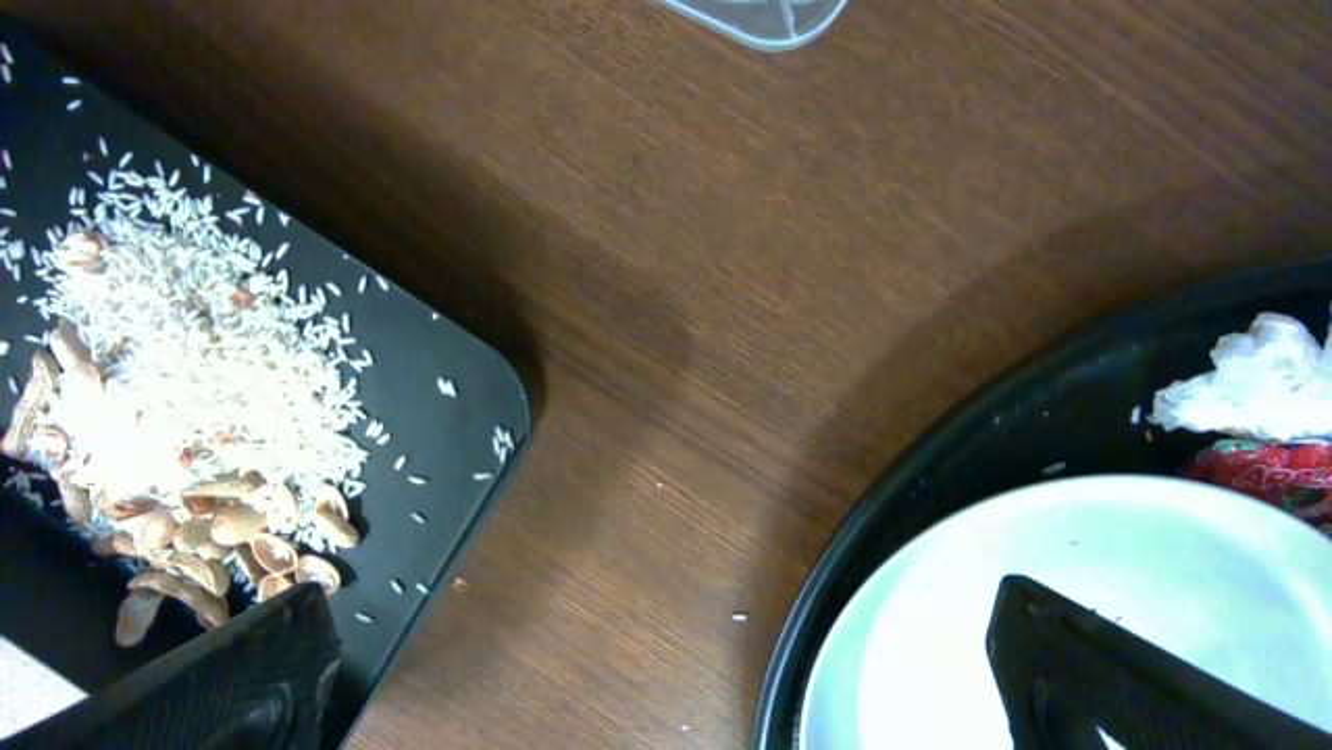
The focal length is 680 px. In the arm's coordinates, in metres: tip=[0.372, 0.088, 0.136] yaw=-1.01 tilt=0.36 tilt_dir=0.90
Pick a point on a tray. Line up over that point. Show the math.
Tray: at (71, 132)
Spot straight below the gripper: (716, 425)
Offset right in the picture ≈ -0.235 m
Offset up in the picture ≈ 0.103 m
Picture right, in the arm's axes = (cos(yaw), sin(yaw)) = (cos(-1.01), sin(-1.01)) = (0.532, -0.847)
Picture up, in the arm's axes = (-sin(yaw), cos(yaw)) = (0.847, 0.532)
Move = offset right × picture right + offset up × picture up = -0.235 × (0.532, -0.847) + 0.103 × (0.847, 0.532) = (-0.038, 0.254) m
Target = tip + move = (0.372, 0.088) + (-0.038, 0.254) = (0.334, 0.342) m
Distance to move = √((-0.038)² + 0.254²) = 0.257 m
Lined up before moving (within 0.02 m)? 0.257 ≥ 0.02, so no
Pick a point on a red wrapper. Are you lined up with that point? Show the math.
Red wrapper: at (1278, 471)
Spot straight below the gripper: (716, 425)
Offset right in the picture ≈ 0.170 m
Offset up in the picture ≈ -0.005 m
Picture right, in the arm's axes = (cos(yaw), sin(yaw)) = (cos(-1.01), sin(-1.01)) = (0.532, -0.847)
Picture up, in the arm's axes = (-sin(yaw), cos(yaw)) = (0.847, 0.532)
Move = offset right × picture right + offset up × picture up = 0.170 × (0.532, -0.847) + (-0.005) × (0.847, 0.532) = (0.086, -0.147) m
Target = tip + move = (0.372, 0.088) + (0.086, -0.147) = (0.458, -0.059) m
Distance to move = √(0.086² + (-0.147)²) = 0.170 m
Lined up (within 0.02 m)? 0.170 ≥ 0.02, so no
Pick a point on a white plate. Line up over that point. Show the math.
White plate: at (1162, 551)
Spot straight below the gripper: (716, 425)
Offset right in the picture ≈ 0.144 m
Offset up in the picture ≈ -0.035 m
Picture right, in the arm's axes = (cos(yaw), sin(yaw)) = (cos(-1.01), sin(-1.01)) = (0.532, -0.847)
Picture up, in the arm's axes = (-sin(yaw), cos(yaw)) = (0.847, 0.532)
Move = offset right × picture right + offset up × picture up = 0.144 × (0.532, -0.847) + (-0.035) × (0.847, 0.532) = (0.047, -0.141) m
Target = tip + move = (0.372, 0.088) + (0.047, -0.141) = (0.419, -0.053) m
Distance to move = √(0.047² + (-0.141)²) = 0.149 m
Lined up before moving (within 0.02 m)? 0.149 ≥ 0.02, so no
